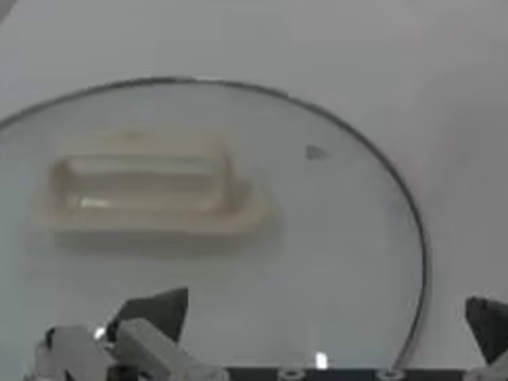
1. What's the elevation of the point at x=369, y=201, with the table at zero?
about 0 millimeters
